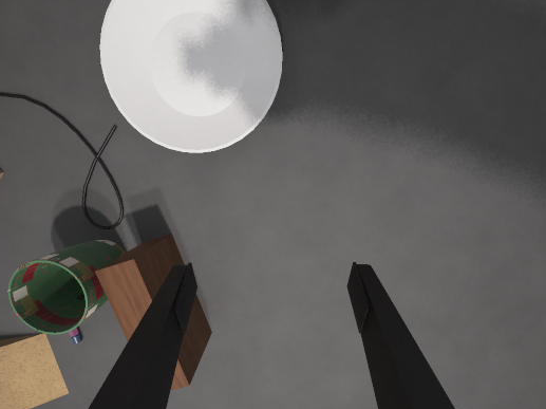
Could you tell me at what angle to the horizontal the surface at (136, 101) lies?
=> 33°.
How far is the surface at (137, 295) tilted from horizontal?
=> 0°.
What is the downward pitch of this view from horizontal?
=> 80°.
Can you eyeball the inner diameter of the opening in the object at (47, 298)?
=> 0.071 metres.
